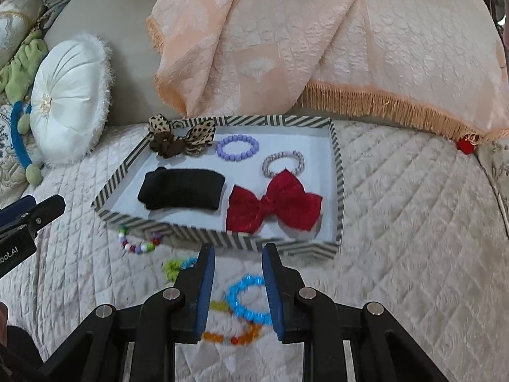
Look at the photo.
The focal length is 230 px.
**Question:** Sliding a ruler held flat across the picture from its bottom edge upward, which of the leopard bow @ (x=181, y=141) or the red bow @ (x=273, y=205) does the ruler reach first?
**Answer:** the red bow

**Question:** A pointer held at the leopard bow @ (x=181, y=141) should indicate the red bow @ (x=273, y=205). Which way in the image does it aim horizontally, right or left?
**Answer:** right

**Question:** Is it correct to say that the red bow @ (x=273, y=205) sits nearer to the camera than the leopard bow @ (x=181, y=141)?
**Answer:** yes

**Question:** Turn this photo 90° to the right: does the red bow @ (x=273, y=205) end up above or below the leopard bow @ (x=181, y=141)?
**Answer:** below

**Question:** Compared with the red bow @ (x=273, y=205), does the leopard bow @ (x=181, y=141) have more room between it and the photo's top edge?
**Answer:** no

